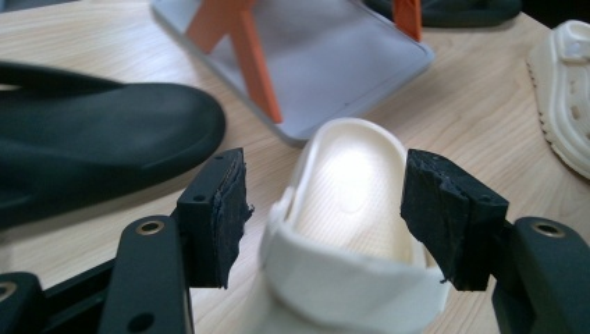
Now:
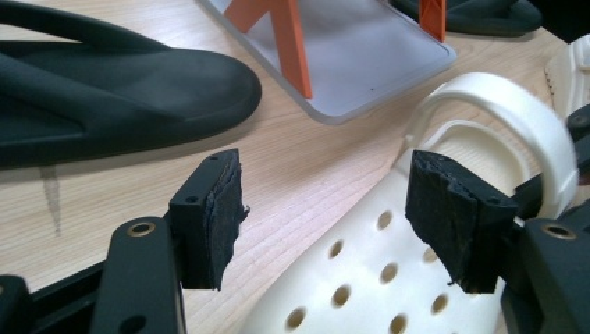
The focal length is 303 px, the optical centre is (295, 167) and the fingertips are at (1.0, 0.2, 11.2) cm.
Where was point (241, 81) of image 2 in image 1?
[202, 114]
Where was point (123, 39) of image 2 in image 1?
[70, 80]
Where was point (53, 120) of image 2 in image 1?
out of view
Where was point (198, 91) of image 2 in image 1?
[156, 131]
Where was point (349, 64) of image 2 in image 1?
[323, 77]
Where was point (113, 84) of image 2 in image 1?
[60, 136]
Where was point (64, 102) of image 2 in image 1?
[2, 167]
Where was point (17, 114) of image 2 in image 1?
out of view
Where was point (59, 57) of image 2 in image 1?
[1, 109]
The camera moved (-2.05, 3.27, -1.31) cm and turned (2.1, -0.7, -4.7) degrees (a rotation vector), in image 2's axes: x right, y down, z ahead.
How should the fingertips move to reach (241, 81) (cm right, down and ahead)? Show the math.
Match in image 1: (202, 114)
Lens distortion: small
With the camera's turn undone = (202, 114) rotated by (-2.1, 0.7, 4.7) degrees = (211, 118)
Shift in y = 118 - 81 = 37 px
Pixels from centre = 118 - 167 = -49 px
Depth = (focal length * move down - pixels from centre * move ahead) / shift = (303 * 3.27 - (-49) * (-1.31)) / 37 = (990.81 - 64.19) / 37 = 926.62 / 37 = 25.0 cm
Right of the camera = (x - centre x) * depth / focal length = (241 - 295) * 25.0 / 303 = -4.5 cm
Down from the camera = (y - centre y) * depth / focal length = (81 - 167) * 25.0 / 303 = -7.1 cm
From the fingertips = (right, down, depth) - fingertips = (-4.5, -7.1, 25.0) - (1.0, 0.2, 11.2) = (-5.5, -7.3, 13.8) cm
Between the fingers? no
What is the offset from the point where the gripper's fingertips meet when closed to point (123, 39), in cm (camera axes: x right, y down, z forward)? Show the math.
Match in image 1: (70, 80)
Lens distortion: small
With the camera's turn undone = (70, 80) rotated by (-2.1, 0.7, 4.7) degrees = (85, 75)
Shift in x = 85 - 123 = -38 px
Pixels from centre = 85 - 295 = -210 px
Depth = (focal length * move right - pixels from centre * move ahead) / shift = (303 * (-2.05) - (-210) * (-1.31)) / (-38) = (-621.15 - 275.1) / (-38) = -896.25 / (-38) = 23.6 cm
Right of the camera ~ -13.5 cm
Down from the camera ~ -10.1 cm
From the fingertips = (right, down, depth) - fingertips = (-13.5, -10.1, 23.6) - (1.0, 0.2, 11.2) = (-14.5, -10.3, 12.4) cm
Between the fingers? no
